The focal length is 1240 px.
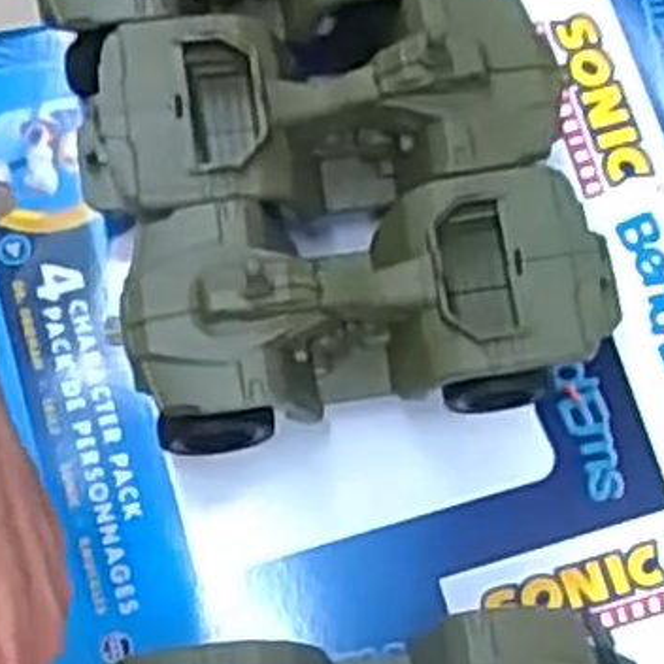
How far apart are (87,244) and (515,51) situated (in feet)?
0.637

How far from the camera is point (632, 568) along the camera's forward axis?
1.606 ft

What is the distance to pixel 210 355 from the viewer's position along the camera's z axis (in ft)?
1.477

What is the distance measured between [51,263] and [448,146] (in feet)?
0.577

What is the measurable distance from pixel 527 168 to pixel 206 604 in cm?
21.1

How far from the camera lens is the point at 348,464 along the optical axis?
1.660 ft

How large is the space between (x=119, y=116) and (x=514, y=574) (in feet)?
0.766

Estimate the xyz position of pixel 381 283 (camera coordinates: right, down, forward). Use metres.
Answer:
(0.019, -0.018, 0.464)

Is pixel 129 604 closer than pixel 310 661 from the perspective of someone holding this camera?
No

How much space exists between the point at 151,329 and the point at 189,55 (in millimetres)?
115

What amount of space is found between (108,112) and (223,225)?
0.062 meters

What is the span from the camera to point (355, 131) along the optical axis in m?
0.506

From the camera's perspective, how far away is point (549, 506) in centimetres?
49.8

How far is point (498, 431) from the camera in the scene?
507 mm

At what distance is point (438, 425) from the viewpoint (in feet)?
1.666

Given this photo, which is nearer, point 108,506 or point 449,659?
point 449,659

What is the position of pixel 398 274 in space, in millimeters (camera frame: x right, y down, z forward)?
(25, -21, 465)

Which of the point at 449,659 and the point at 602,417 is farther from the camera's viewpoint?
the point at 602,417

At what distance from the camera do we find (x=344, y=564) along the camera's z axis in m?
0.495

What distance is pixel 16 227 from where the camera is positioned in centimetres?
54.1

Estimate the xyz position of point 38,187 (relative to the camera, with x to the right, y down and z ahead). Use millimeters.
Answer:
(-125, -61, 550)
